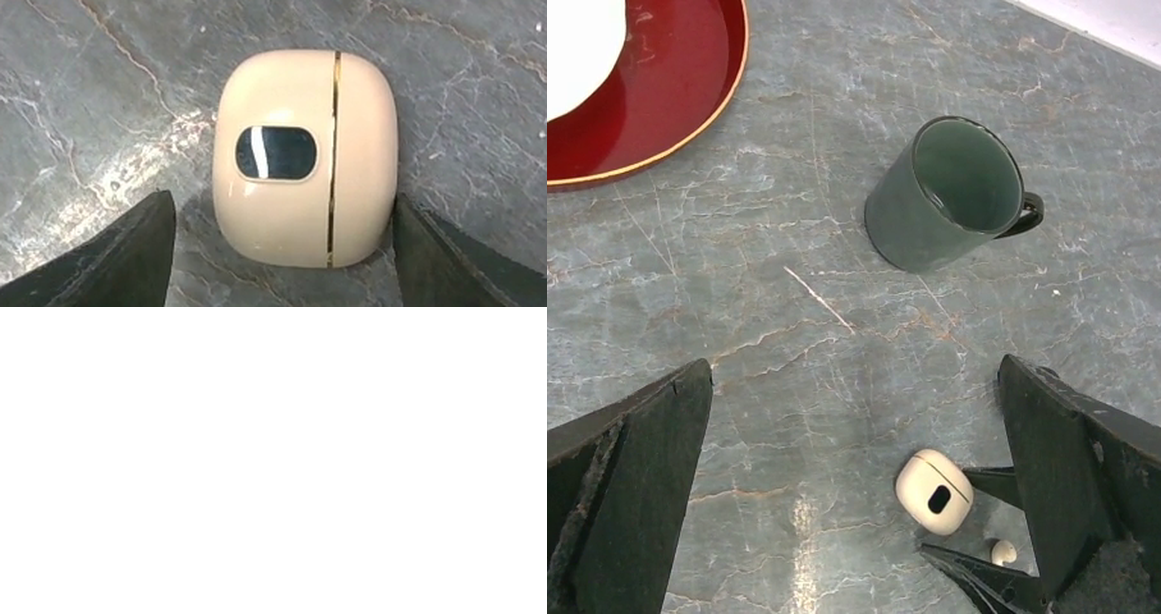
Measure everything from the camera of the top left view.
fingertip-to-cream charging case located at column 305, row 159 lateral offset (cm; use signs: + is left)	-0.5
